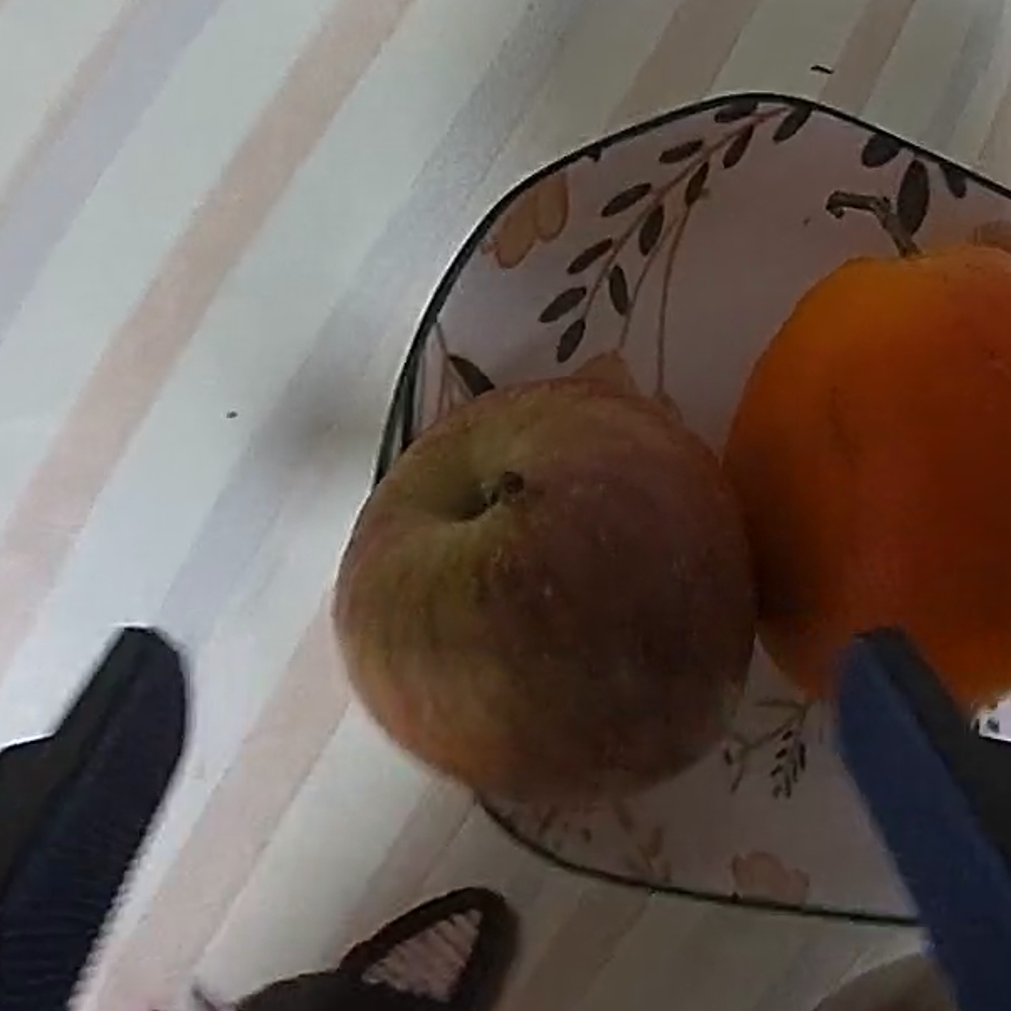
**Question:** I need to know whether the brown fruit at column 543, row 597 is too wide for fingers that open to 1 inch. Is it? (yes/no)
**Answer:** yes

**Question:** Express, in the camera's frame, the shift needed to bring the brown fruit at column 543, row 597 to the location of the patterned oval plate at column 664, row 247: left/right, up/down, forward/back.
**Answer:** right: 1.1 inches, up: 2.1 inches and forward: 3.0 inches

